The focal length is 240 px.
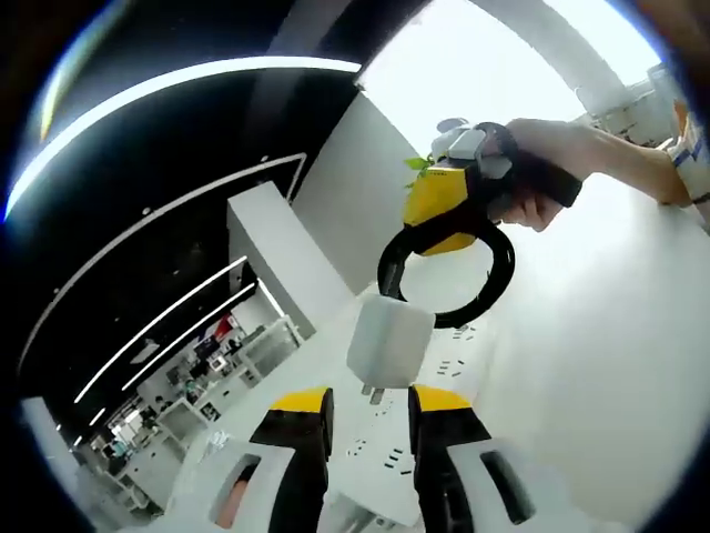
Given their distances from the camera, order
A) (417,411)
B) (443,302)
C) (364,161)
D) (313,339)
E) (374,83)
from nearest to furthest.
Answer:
(417,411)
(443,302)
(313,339)
(374,83)
(364,161)

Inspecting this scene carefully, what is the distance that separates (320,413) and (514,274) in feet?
1.048

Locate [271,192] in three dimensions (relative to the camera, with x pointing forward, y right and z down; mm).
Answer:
(2863, -1282, -1169)

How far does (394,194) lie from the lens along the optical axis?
8.255ft

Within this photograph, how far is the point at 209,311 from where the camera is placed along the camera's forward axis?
4497 mm

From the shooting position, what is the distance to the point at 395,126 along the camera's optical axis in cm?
203.1

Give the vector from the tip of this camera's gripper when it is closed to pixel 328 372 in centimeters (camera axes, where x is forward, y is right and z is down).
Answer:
(25.5, -6.0, 11.2)

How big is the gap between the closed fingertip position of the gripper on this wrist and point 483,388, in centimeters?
11.8

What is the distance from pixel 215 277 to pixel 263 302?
130.2 cm

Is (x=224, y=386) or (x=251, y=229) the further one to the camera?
(x=251, y=229)

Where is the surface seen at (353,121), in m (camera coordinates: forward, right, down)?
(2.289, -0.138, -1.827)

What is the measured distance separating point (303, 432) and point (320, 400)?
2.3 cm

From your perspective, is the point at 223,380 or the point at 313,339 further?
the point at 223,380

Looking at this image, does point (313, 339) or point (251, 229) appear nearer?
point (313, 339)

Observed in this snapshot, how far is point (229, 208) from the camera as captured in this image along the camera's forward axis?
2.615 m

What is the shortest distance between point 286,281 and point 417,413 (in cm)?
280.8

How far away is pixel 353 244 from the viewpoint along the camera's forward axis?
3.362 metres

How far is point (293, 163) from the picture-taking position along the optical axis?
9.539 feet

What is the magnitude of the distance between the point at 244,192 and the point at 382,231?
190.6cm

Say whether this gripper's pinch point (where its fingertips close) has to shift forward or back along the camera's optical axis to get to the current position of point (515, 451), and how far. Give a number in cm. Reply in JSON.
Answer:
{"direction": "back", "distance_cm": 7.8}

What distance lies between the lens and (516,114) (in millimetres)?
1263

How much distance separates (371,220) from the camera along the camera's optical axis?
292.0cm

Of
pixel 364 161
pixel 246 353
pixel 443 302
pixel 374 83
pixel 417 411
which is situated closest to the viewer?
pixel 417 411

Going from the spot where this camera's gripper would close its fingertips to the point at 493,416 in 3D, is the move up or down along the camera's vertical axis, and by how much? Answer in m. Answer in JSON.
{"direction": "down", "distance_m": 0.051}

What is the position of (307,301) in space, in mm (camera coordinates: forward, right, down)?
(2791, -699, 280)

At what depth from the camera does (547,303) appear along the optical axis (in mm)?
188

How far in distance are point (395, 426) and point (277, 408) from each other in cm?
11.7
